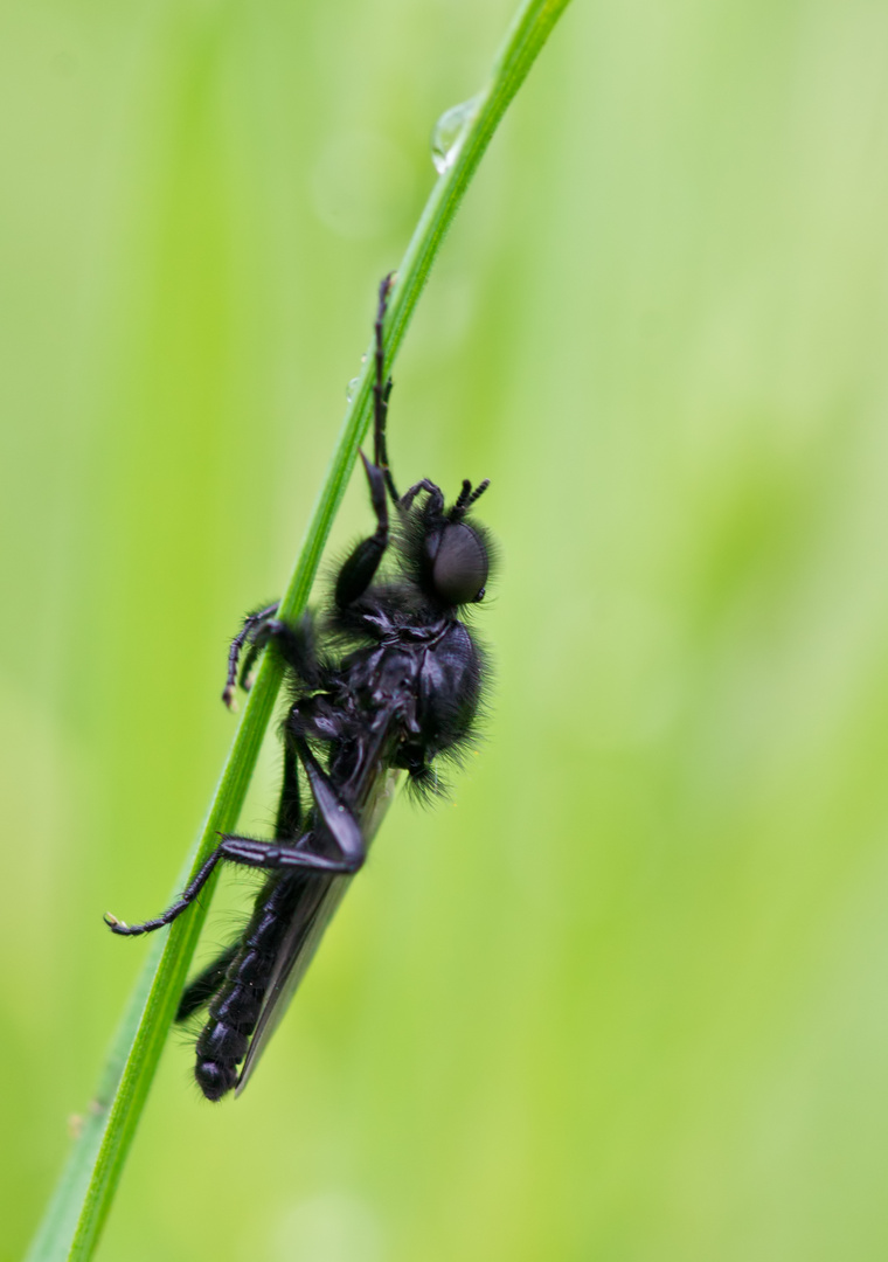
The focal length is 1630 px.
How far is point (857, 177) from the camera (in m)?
0.025
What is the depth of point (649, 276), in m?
0.026
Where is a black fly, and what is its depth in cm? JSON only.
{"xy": [346, 739], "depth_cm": 2.8}
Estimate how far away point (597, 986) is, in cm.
2.5
